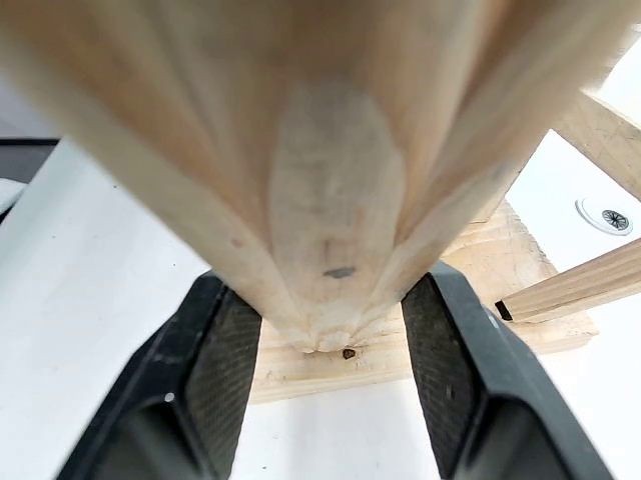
> Along the viewing direction, how far away is point (479, 48) (cm)?
3.7cm
> whether point (43, 234) is farther from the viewer than point (226, 444)
(yes/no)
Yes
> depth from camera for point (13, 324)
I need it in cm.
19.6cm
> From the camera's viewpoint, is point (63, 99) closer in than point (425, 299)? (yes/no)
Yes
> So how far away from us is point (113, 265) in this picture (cm)?
22.7cm
